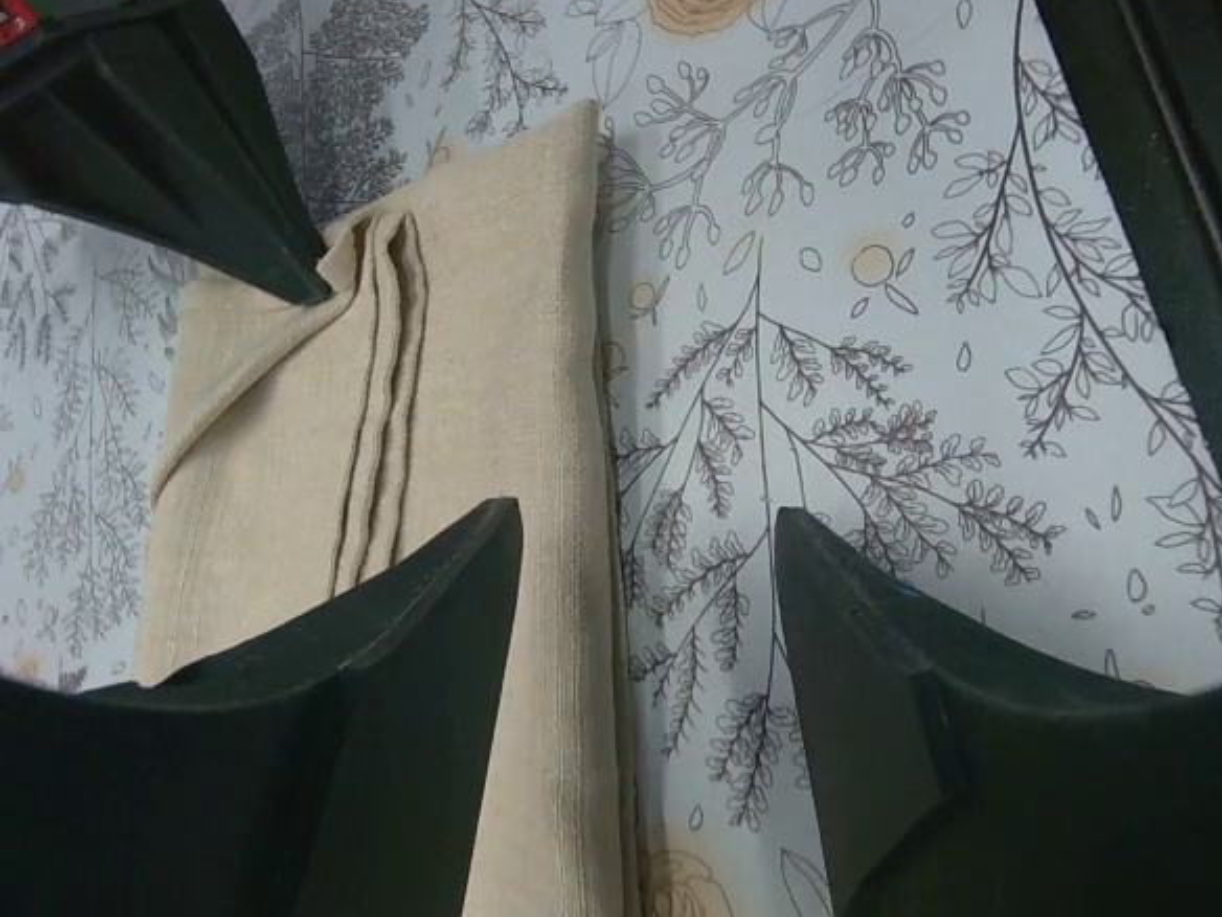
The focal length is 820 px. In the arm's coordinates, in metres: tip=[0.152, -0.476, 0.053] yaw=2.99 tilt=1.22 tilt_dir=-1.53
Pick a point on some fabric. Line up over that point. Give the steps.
Fabric: at (350, 423)
Spot straight below the gripper: (712, 542)
Offset right in the image: about -0.102 m
Offset up in the image: about 0.037 m
Image right, in the arm's axes = (cos(yaw), sin(yaw)) = (cos(2.99), sin(2.99)) = (-0.989, 0.151)
Image up, in the arm's axes = (-sin(yaw), cos(yaw)) = (-0.151, -0.989)
Move = offset right * image right + offset up * image up = -0.102 * (-0.989, 0.151) + 0.037 * (-0.151, -0.989) = (0.095, -0.052) m
Goal = tip + move = (0.152, -0.476) + (0.095, -0.052) = (0.247, -0.528) m
Length of the move = sqrt(0.095^2 + (-0.052)^2) = 0.108 m
Lined up already (within 0.02 m)? 0.108 >= 0.02, so no
